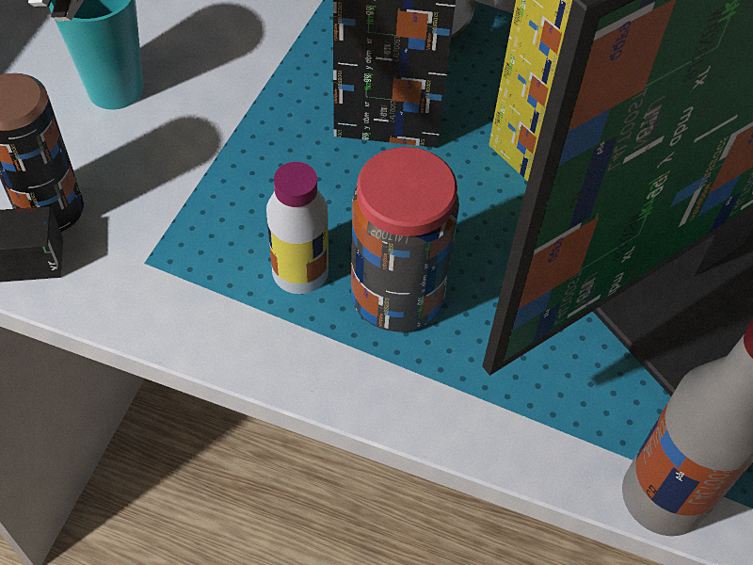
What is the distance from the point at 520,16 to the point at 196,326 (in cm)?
33.2

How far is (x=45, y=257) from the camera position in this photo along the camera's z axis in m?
0.788

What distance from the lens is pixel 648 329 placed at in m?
0.793

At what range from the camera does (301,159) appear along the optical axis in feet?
2.897

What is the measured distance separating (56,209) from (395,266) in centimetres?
27.9

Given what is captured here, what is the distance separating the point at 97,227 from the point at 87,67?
13.4cm

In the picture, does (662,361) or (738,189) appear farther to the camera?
(662,361)

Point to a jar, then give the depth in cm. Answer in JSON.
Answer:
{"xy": [402, 237], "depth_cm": 69.2}

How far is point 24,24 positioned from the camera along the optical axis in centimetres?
95.8

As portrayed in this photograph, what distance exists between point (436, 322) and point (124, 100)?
0.336m

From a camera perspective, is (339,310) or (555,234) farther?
(339,310)

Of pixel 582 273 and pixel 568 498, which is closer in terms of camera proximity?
pixel 582 273

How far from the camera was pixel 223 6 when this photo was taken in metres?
0.979

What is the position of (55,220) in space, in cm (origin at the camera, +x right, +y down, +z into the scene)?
(-24.7, -4.7, 80.7)

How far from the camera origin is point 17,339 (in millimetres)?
1230

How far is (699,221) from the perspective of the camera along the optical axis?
0.693 m

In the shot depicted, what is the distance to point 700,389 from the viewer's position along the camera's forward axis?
23.51 inches

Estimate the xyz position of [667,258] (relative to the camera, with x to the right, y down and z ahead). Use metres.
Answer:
(0.197, -0.016, 0.710)
